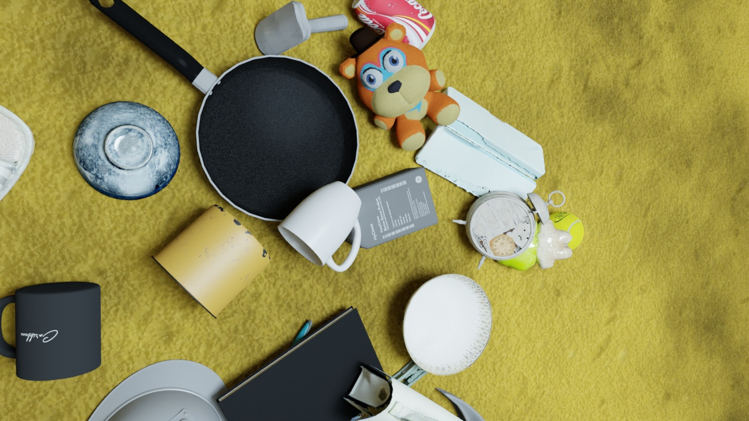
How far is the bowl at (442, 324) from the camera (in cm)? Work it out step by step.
Edge pixels: (447, 274), (447, 375)
True size ≈ 14.6 cm
Size in pixels = 375 - 274 = 101 px
Focal length ≈ 540 px
Depth = focal length · true size / size in pixels = 540 · 14.6 / 101 = 78.1 cm
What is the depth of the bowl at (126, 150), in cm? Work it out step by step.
Edge pixels: (73, 150), (180, 150)
True size ≈ 11.9 cm
Size in pixels = 180 - 73 = 107 px
Depth = focal length · true size / size in pixels = 540 · 11.9 / 107 = 60.1 cm
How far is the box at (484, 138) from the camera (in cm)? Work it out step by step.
Edge pixels: (435, 127), (534, 189)
True size ≈ 17.7 cm
Size in pixels = √((534 - 435)² + (189 - 127)²) = 117 px
Depth = focal length · true size / size in pixels = 540 · 17.7 / 117 = 81.7 cm
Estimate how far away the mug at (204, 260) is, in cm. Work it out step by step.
Edge pixels: (183, 288), (244, 226)
True size ≈ 10.3 cm
Size in pixels = √((244 - 183)² + (288 - 226)²) = 87 px
Depth = focal length · true size / size in pixels = 540 · 10.3 / 87 = 63.9 cm
